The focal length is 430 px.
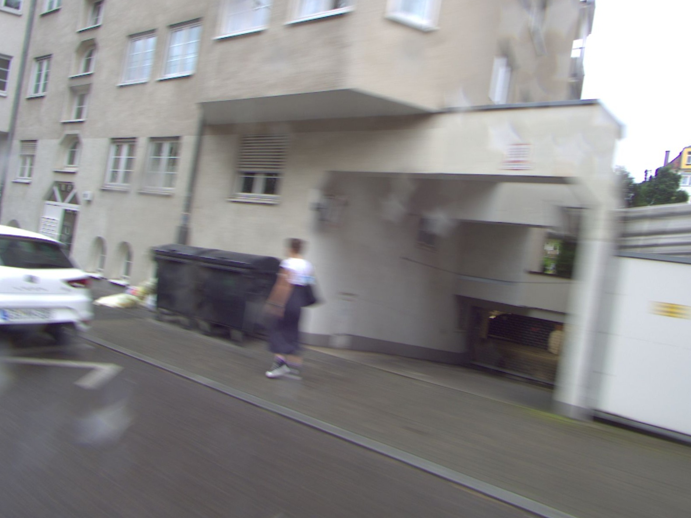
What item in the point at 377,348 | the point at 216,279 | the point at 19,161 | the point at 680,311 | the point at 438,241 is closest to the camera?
the point at 680,311

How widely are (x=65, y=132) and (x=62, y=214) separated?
7.91 ft

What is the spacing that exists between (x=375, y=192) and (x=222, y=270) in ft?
13.0

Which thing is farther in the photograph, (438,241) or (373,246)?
(438,241)

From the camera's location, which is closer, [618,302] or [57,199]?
[618,302]

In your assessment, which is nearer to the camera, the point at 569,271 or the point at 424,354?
the point at 424,354

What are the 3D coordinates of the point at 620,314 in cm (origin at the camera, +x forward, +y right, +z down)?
(520, 339, 66)

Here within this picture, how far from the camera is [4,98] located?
49.5 ft

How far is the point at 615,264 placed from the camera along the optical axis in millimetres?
5247

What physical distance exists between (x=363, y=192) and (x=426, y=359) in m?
6.29

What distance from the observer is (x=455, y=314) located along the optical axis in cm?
1508

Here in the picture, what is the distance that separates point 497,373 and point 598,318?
1166 centimetres

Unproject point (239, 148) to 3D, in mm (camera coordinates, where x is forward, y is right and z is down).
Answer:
(9060, -2177, -2204)

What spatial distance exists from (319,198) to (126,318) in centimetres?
418

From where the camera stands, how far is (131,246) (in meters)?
10.7

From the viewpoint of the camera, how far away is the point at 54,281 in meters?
5.36

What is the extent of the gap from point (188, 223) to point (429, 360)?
8.19 meters

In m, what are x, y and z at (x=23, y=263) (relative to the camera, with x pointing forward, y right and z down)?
(5.15, -3.74, 0.05)

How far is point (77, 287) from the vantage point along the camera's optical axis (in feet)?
18.4

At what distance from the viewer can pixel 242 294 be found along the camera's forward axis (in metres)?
6.92

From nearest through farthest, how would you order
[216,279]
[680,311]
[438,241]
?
[680,311] → [216,279] → [438,241]

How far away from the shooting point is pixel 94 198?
11882 mm

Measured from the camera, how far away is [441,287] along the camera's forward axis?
44.9 feet
